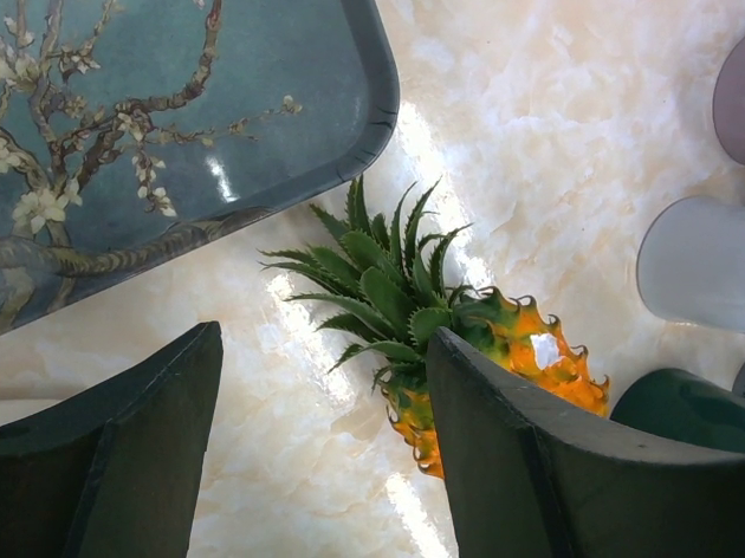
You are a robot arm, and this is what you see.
Which would survive longer if the image were gradually cropped from the right: the green mug at (674, 404) or the pineapple at (379, 279)?

the pineapple

In Hebrew reading order, which of the green mug at (674, 404) or the pineapple at (379, 279) would be read first?

the green mug

Which of the green mug at (674, 404) or the pineapple at (379, 279) could the wrist camera touch with a longer straight move?

the green mug

Within the frame, could more equal-width items be lined up side by side to the right of the blossom-patterned tray at (58, 131) than to its left?

yes

